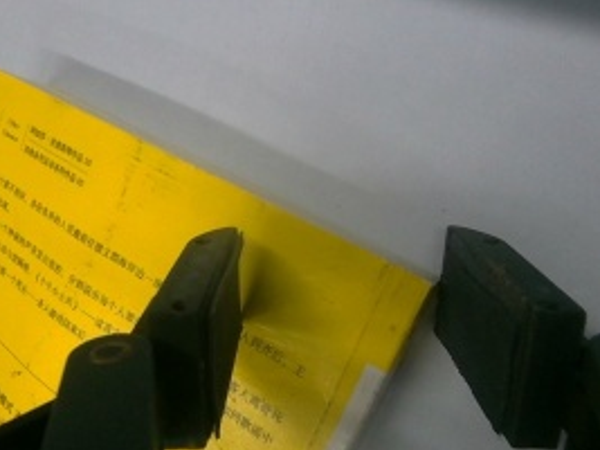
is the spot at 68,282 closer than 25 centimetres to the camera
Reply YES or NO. YES
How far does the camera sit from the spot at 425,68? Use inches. Estimated at 4.5 inches.
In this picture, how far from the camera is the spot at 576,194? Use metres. The camera is 0.099 metres from the spot at 576,194.
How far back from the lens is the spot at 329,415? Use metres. Its depth is about 0.094 metres.
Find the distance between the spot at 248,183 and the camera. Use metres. I'd say 0.133 metres.
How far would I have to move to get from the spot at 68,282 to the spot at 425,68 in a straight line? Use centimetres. Approximately 10.4 centimetres.
